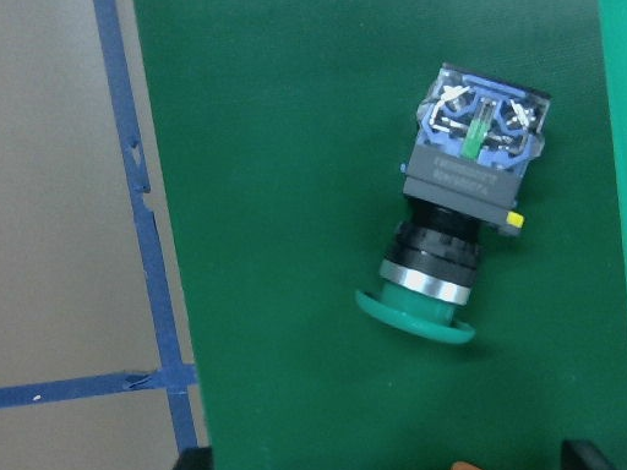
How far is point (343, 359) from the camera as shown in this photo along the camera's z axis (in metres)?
0.19

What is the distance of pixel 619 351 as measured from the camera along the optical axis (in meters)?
0.18

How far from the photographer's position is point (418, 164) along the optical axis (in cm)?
16.4

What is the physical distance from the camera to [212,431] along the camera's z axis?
19.7 cm

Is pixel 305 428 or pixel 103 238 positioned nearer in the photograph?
pixel 305 428

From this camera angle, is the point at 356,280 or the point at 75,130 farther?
the point at 75,130

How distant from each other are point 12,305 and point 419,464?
0.20 metres

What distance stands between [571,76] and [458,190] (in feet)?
0.19

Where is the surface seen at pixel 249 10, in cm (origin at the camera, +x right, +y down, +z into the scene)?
(-2.1, -7.2, 18.7)

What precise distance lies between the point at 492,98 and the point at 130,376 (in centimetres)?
20.6

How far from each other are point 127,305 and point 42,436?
0.08 m

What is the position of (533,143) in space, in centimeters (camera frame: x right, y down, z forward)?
(6.4, -2.7, 16.4)

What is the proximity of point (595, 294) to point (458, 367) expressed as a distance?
51 mm

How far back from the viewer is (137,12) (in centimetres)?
18.9

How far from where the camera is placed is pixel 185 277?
194 millimetres

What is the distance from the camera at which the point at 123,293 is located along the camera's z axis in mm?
271

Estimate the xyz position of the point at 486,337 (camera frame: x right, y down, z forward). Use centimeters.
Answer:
(5.8, 3.4, 18.8)

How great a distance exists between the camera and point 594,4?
17.8 cm

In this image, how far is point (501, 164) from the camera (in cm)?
16.2
